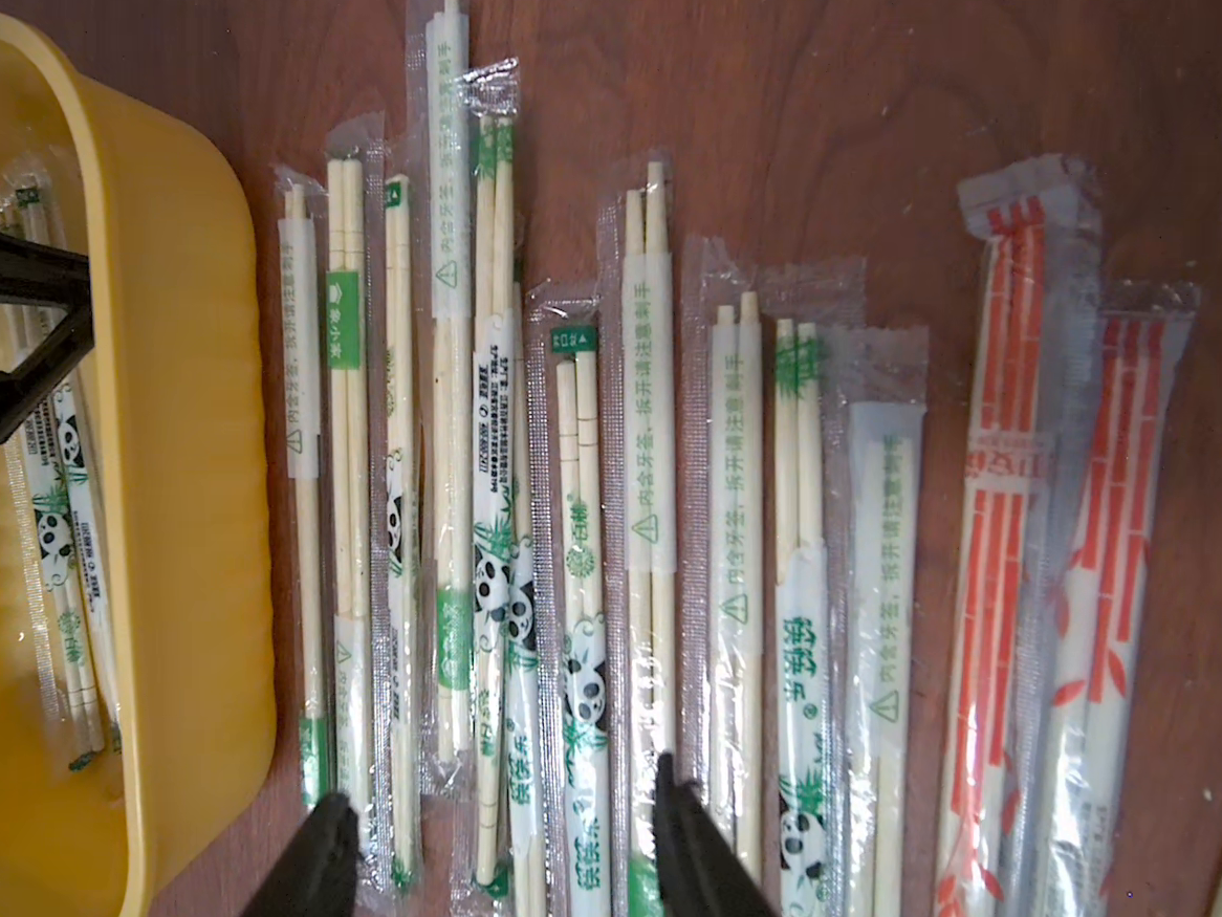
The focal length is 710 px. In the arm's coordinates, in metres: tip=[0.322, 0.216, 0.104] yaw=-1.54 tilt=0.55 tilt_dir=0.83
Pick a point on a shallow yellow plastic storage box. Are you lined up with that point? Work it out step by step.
Shallow yellow plastic storage box: pixel (33, 853)
Spot straight below the gripper: (666, 626)
Offset right in the image ≈ -0.206 m
Offset up in the image ≈ -0.094 m
Image right, in the arm's axes = (cos(yaw), sin(yaw)) = (cos(-1.54), sin(-1.54)) = (0.031, -1.000)
Image up, in the arm's axes = (-sin(yaw), cos(yaw)) = (1.000, 0.031)
Move = offset right × image right + offset up × image up = -0.206 × (0.031, -1.000) + (-0.094) × (1.000, 0.031) = (-0.100, 0.203) m
Target = tip + move = (0.322, 0.216) + (-0.100, 0.203) = (0.222, 0.419) m
Distance to move = √((-0.100)² + 0.203²) = 0.226 m
Lined up (within 0.02 m)? 0.226 ≥ 0.02, so no
